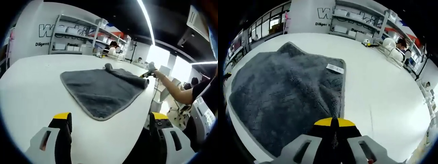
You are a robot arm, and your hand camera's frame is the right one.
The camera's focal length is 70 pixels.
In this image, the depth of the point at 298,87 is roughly 0.139 meters.
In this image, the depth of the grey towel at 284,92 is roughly 0.130 meters.
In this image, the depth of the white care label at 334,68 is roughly 0.207 meters.
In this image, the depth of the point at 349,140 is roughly 0.057 meters.
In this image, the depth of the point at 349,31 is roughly 1.771 meters.
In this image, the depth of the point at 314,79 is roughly 0.164 meters.
